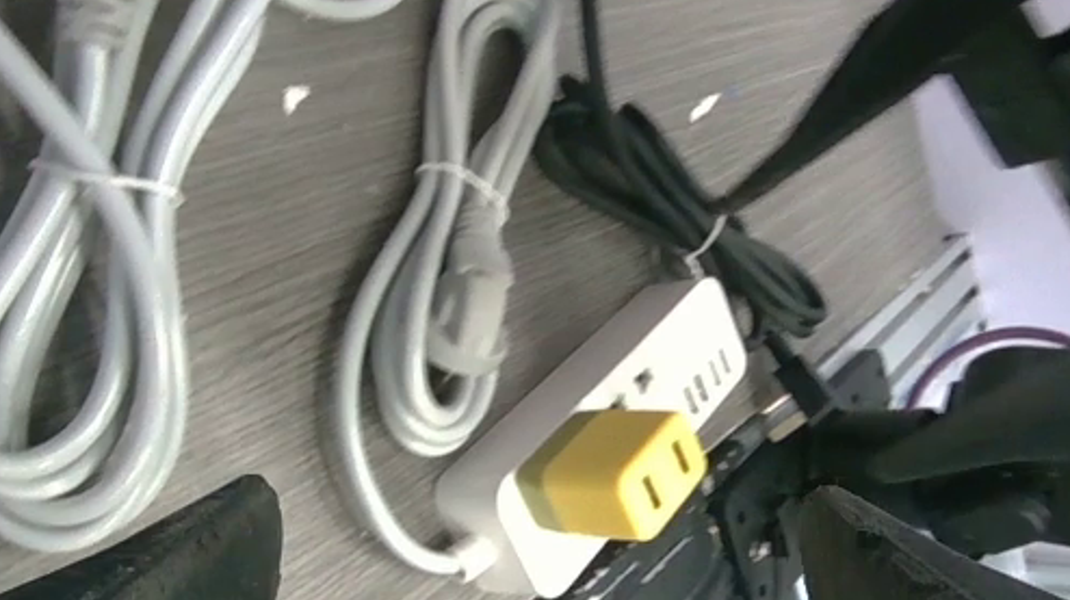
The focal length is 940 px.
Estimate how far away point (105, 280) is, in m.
0.22
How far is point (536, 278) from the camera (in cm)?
36.0
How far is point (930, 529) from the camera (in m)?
0.43
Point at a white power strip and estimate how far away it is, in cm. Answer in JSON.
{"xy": [663, 360], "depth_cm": 36.5}
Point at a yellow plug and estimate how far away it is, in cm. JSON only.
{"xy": [611, 475], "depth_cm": 27.4}
